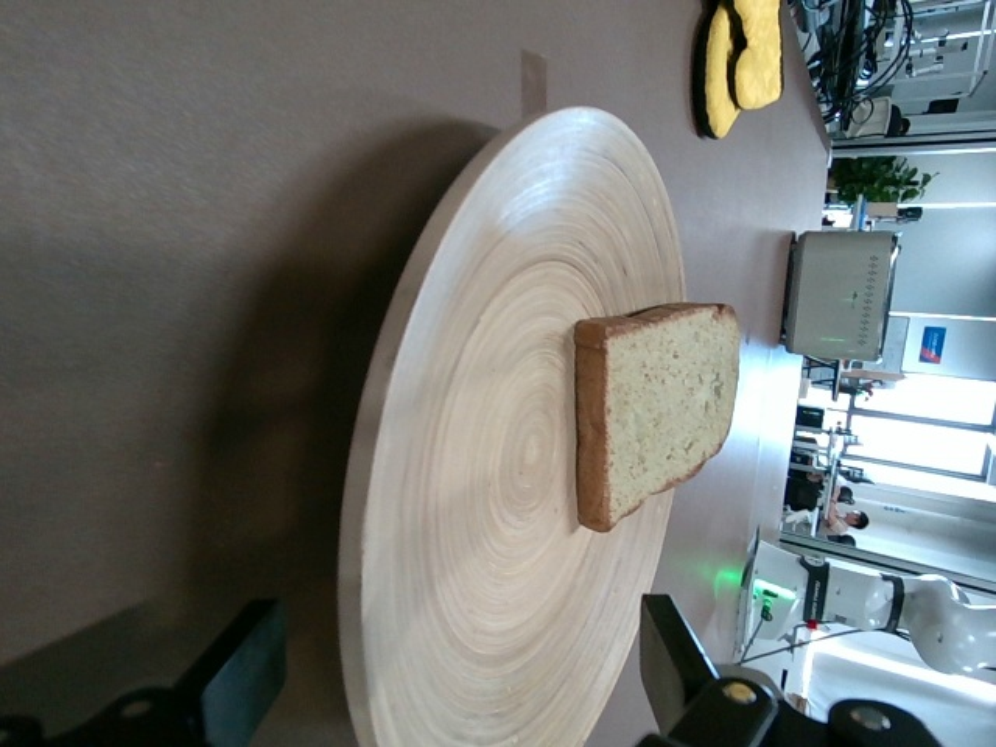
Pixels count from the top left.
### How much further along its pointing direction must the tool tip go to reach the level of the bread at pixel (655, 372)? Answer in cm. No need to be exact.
Approx. 18 cm.

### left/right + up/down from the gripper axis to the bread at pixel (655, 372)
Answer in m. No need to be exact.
Right by 0.10 m; up by 0.05 m.

